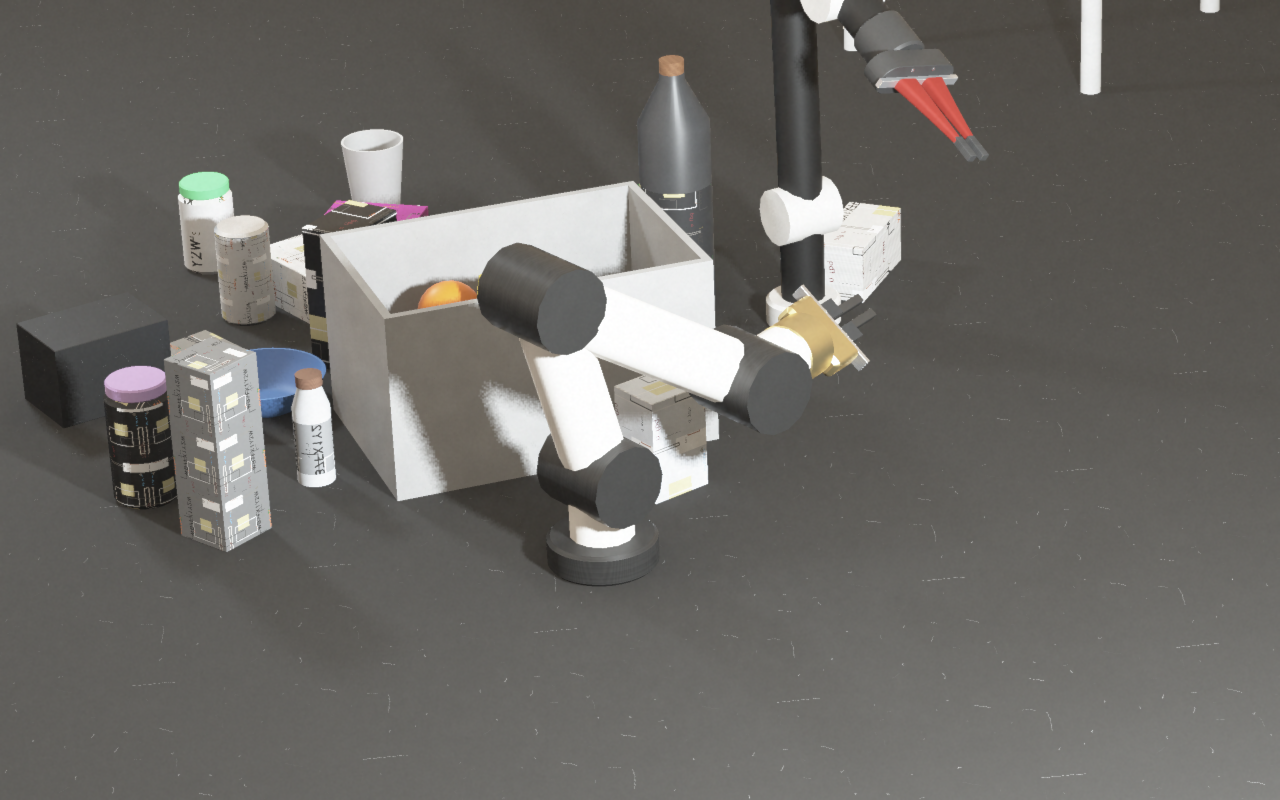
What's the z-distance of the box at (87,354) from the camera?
Roughly 4.34m.
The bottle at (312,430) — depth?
Roughly 4.17m.
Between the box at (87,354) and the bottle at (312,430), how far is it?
Roughly 0.34m.
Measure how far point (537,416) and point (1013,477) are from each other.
Roughly 0.53m.
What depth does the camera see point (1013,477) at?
Roughly 4.15m.
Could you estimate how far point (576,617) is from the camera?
Roughly 3.90m.
